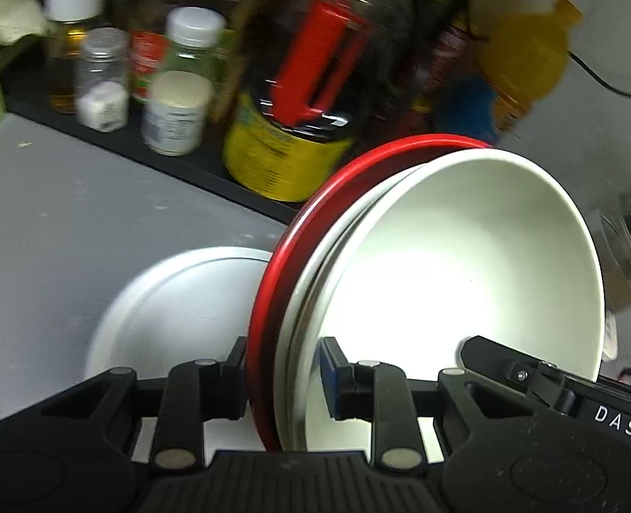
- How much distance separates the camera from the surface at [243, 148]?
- Around 316 millimetres.
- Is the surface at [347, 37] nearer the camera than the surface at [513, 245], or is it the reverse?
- The surface at [513, 245].
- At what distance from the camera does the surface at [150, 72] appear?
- Around 312 millimetres.
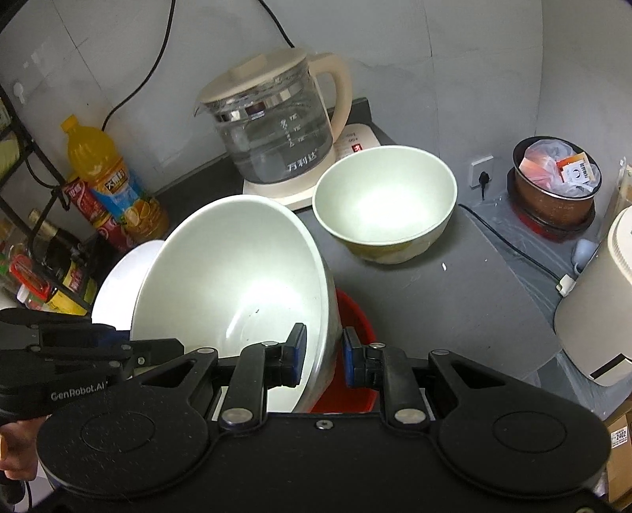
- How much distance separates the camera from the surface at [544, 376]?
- Around 427 millimetres.
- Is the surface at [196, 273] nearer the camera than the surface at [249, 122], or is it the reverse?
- The surface at [196, 273].
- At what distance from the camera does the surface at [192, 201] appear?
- Around 538 millimetres.
